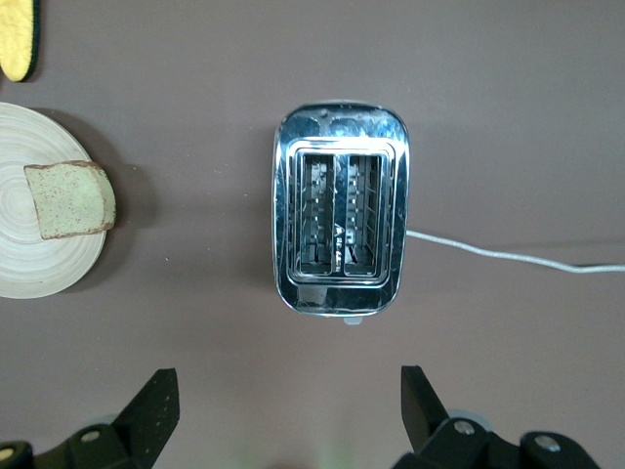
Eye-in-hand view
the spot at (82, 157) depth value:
55.8 centimetres.
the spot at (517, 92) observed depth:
57.2 centimetres.
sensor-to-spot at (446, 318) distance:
64.5 centimetres.
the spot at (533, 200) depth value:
60.4 centimetres.
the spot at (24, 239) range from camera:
61.3 centimetres.
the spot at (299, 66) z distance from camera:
56.7 centimetres.
